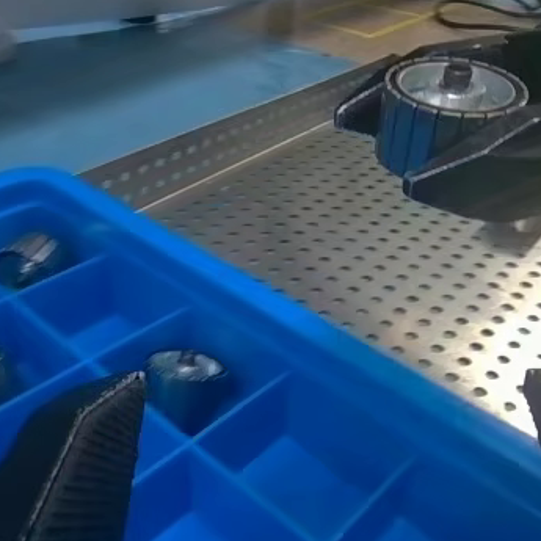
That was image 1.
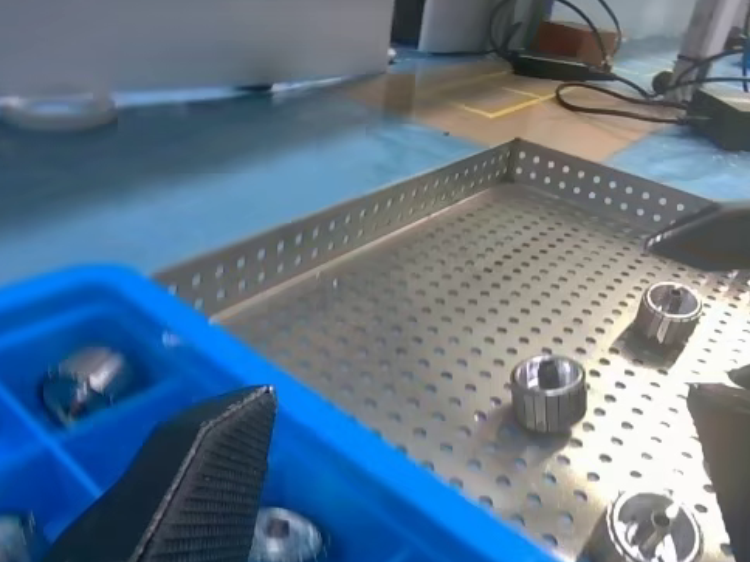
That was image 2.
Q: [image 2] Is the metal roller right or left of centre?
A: right
